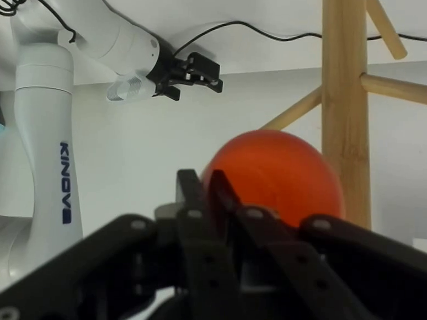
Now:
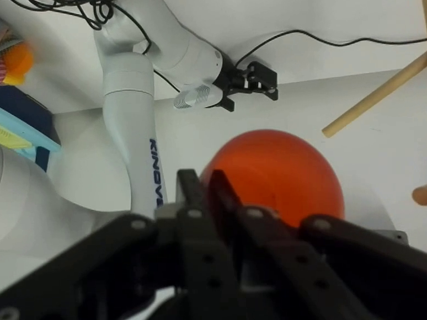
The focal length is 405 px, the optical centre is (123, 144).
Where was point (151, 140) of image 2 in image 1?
[62, 143]
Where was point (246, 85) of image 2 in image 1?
[187, 76]
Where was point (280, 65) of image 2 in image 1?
[225, 55]
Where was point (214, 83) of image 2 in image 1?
[148, 75]
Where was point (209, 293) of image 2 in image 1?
on the gripper
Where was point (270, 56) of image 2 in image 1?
[213, 46]
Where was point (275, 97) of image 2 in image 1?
[218, 89]
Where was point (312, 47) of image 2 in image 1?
[256, 39]
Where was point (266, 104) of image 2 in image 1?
[209, 96]
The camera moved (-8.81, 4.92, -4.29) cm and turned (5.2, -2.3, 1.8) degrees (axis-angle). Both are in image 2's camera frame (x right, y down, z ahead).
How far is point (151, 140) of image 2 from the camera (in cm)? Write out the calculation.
In image 1: (62, 143)
Lens distortion: small
With the camera's turn undone = (62, 143) rotated by (-5.2, 2.3, -1.8) degrees = (79, 181)
Shift in x = 79 - 151 = -72 px
Pixels from centre = 79 - 123 = -44 px
Depth = (focal length × move right - pixels from centre × move ahead) / shift = (405 × (-8.81) - (-44) × (-4.29)) / (-72) = (-3568.05 - 188.76) / (-72) = -3756.81 / (-72) = 52.2 cm
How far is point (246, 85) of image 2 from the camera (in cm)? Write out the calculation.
In image 1: (187, 76)
Lens distortion: small
With the camera's turn undone = (187, 76) rotated by (-5.2, 2.3, -1.8) degrees = (201, 111)
Shift in x = 201 - 246 = -45 px
Pixels from centre = 201 - 123 = 78 px
Depth = (focal length × move right - pixels from centre × move ahead) / shift = (405 × (-8.81) - 78 × (-4.29)) / (-45) = (-3568.05 - (-334.62)) / (-45) = -3233.43 / (-45) = 71.9 cm
